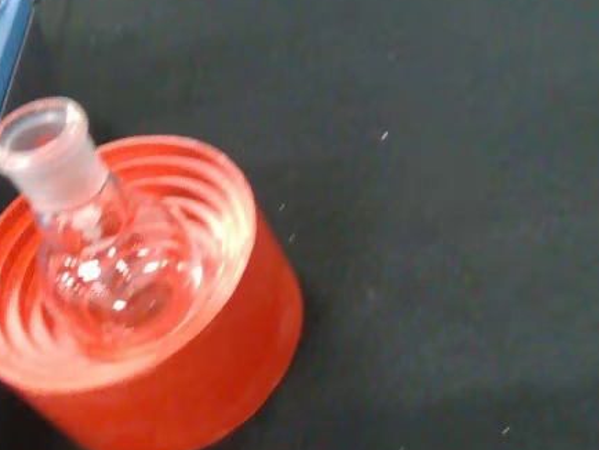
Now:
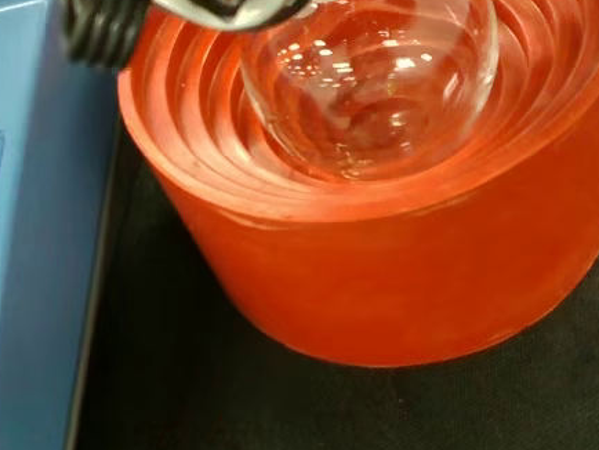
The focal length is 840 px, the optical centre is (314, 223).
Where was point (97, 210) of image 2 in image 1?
out of view
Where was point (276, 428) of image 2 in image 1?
out of view
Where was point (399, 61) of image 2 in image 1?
[134, 278]
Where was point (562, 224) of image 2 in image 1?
[236, 368]
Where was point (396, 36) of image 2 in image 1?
[130, 264]
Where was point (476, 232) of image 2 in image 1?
[173, 384]
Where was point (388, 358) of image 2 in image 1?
out of view
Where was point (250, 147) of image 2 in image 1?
[53, 332]
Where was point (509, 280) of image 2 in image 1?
[211, 404]
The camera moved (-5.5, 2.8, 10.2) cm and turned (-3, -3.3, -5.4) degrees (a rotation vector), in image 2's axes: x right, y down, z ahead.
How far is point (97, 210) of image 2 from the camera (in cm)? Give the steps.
In image 1: out of view, so can't triangulate
Estimated depth ≈ 16.2 cm
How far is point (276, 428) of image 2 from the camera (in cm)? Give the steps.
In image 1: out of view, so can't triangulate
Estimated depth ≈ 16.1 cm
